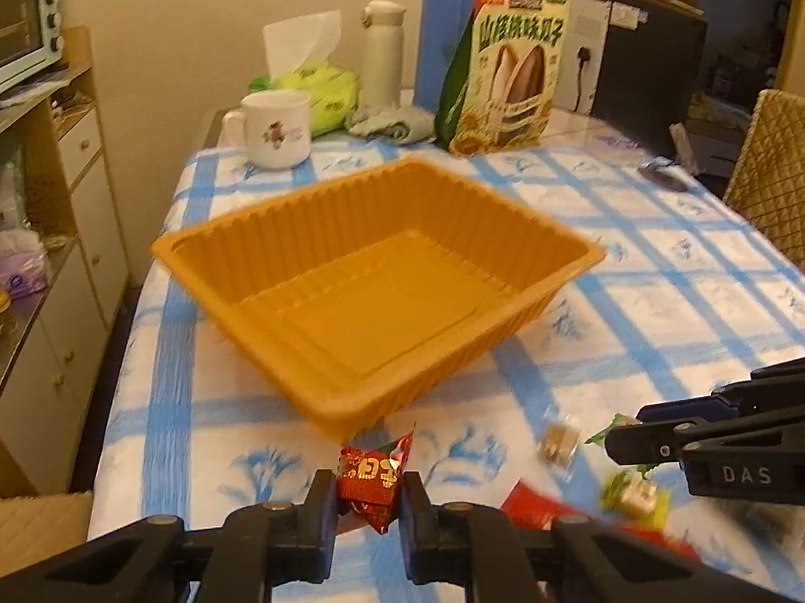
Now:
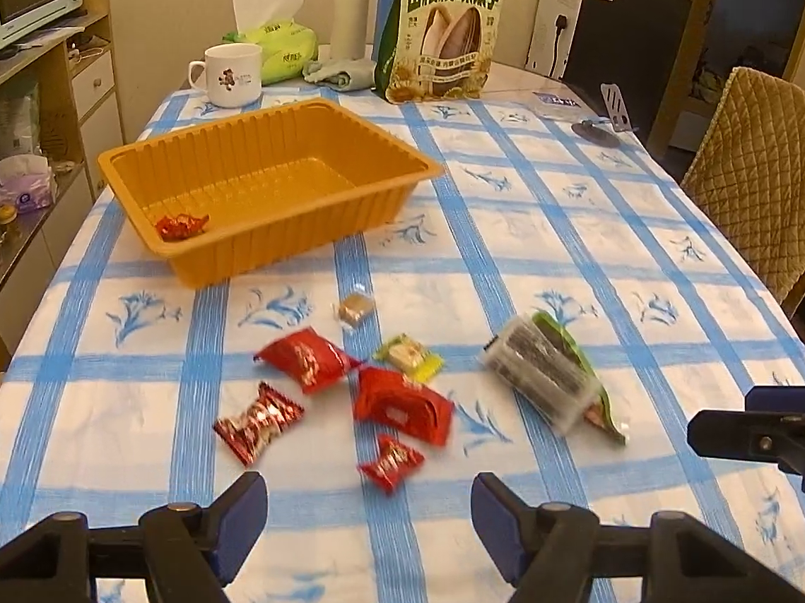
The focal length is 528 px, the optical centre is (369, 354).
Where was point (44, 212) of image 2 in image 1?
[40, 296]
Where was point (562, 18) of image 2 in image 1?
[584, 49]
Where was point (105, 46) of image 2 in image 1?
[90, 103]
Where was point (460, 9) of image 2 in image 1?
[526, 47]
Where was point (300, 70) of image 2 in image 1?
[342, 121]
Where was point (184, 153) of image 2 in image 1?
[264, 235]
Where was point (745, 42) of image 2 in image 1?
[717, 52]
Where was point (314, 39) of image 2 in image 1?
[355, 84]
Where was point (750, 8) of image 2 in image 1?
[718, 17]
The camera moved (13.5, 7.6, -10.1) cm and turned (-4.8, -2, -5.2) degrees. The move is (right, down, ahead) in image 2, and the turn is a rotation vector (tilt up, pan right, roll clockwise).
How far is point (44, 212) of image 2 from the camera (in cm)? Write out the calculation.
Match in image 1: (40, 296)
Lens distortion: too large to triangulate
Depth ~ 100.6 cm
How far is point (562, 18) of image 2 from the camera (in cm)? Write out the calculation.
Match in image 1: (584, 49)
Lens distortion: too large to triangulate
Depth ~ 102.4 cm
